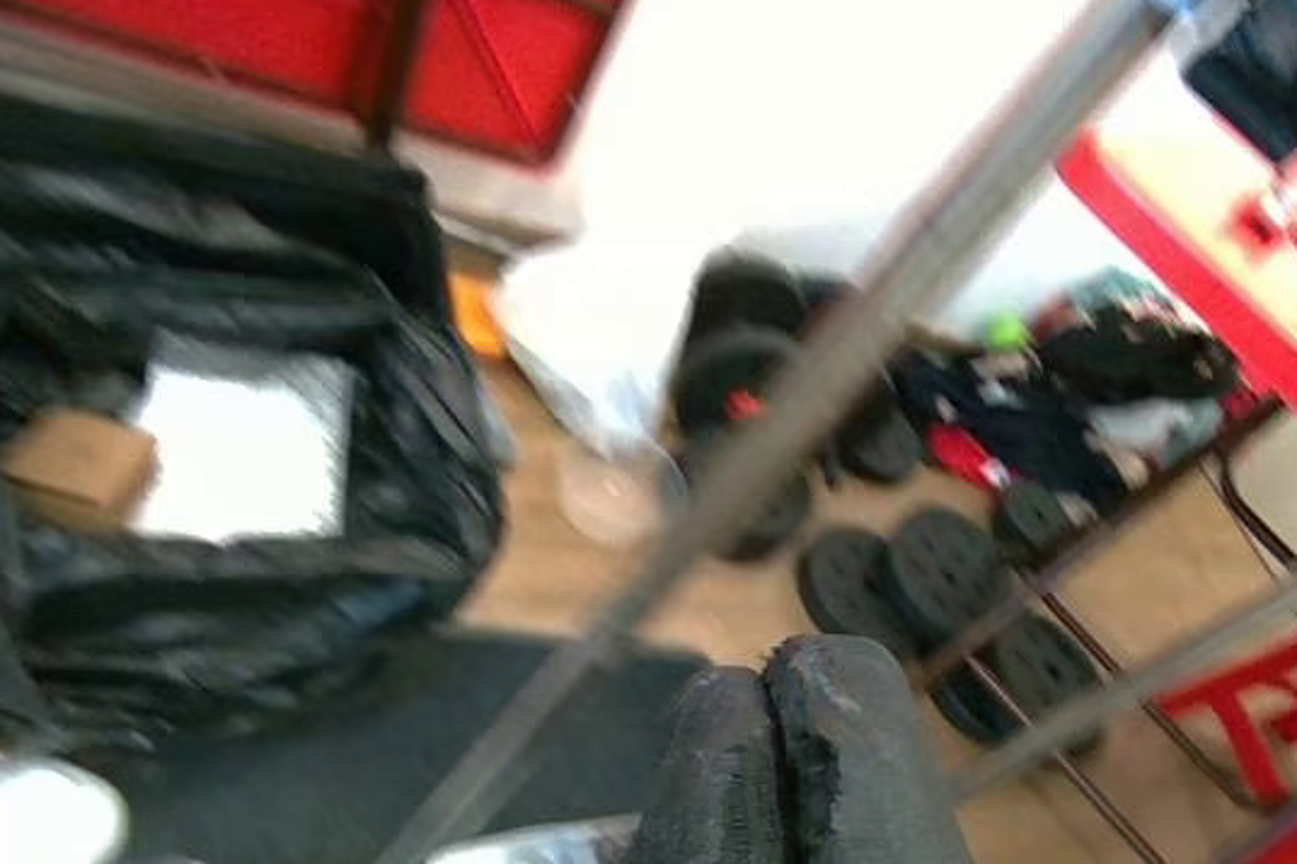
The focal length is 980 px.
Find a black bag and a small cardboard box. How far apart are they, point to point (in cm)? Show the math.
Black bag: pixel (93, 238), depth ≈ 79.6 cm
Small cardboard box: pixel (76, 468), depth ≈ 75.9 cm
Offset in the image plane ≈ 19.3 cm
Depth offset = 79.6 - 75.9 = 3.7 cm
Straight-line distance = √(offset in the image plane² + depth offset²) = √(19.3² + 3.7²) = 19.7 cm
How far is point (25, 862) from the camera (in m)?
0.69
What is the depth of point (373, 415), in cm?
89.9
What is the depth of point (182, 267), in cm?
82.9
